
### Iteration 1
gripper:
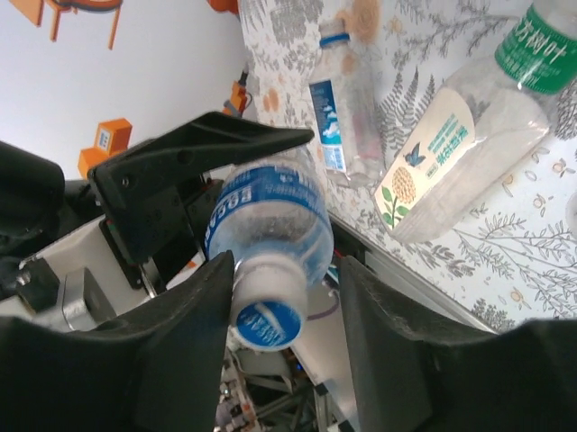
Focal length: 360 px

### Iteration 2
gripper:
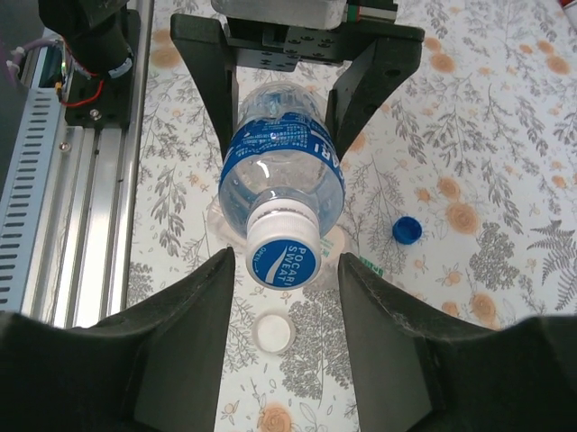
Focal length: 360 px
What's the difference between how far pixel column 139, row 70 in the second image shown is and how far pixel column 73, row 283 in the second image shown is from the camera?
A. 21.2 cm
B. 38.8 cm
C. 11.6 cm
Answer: C. 11.6 cm
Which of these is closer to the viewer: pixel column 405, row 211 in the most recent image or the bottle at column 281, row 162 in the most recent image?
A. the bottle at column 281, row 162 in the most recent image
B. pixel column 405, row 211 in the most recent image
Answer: A. the bottle at column 281, row 162 in the most recent image
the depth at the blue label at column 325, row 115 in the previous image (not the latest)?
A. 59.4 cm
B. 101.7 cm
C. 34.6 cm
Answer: C. 34.6 cm
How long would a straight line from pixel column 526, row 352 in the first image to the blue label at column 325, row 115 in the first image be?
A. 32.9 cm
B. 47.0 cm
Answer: A. 32.9 cm
